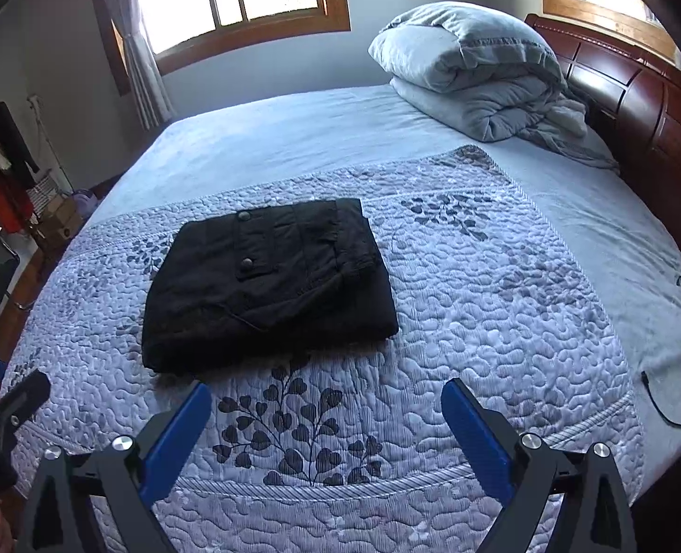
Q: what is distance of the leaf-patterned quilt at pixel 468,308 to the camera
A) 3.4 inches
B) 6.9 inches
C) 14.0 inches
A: C
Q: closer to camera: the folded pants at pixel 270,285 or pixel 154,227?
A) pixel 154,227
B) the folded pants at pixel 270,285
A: B
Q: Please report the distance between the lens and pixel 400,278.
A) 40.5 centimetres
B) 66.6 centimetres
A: A
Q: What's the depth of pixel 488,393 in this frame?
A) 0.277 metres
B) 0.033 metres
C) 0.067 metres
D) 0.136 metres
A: A
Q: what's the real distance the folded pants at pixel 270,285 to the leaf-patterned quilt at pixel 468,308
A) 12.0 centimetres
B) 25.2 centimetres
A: B
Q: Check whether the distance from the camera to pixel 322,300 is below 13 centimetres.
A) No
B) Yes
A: A
